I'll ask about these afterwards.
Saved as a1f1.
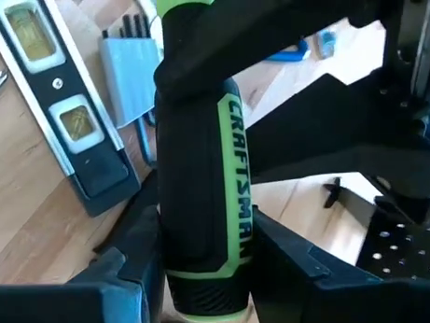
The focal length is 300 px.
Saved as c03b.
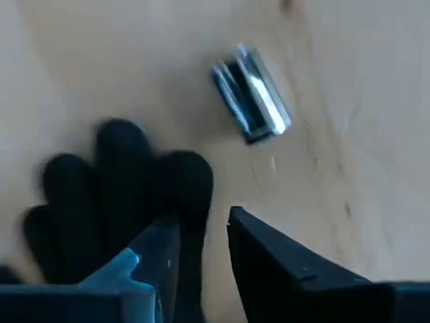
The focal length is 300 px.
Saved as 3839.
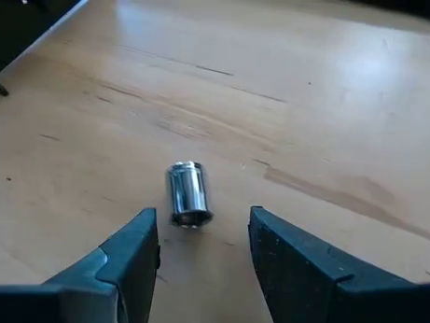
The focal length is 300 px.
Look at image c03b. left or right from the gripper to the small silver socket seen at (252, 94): Right.
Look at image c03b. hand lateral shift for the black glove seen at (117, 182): 3 centimeters to the left.
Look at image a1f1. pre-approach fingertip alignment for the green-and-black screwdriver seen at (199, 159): 0 centimeters to the left; 3 centimeters up.
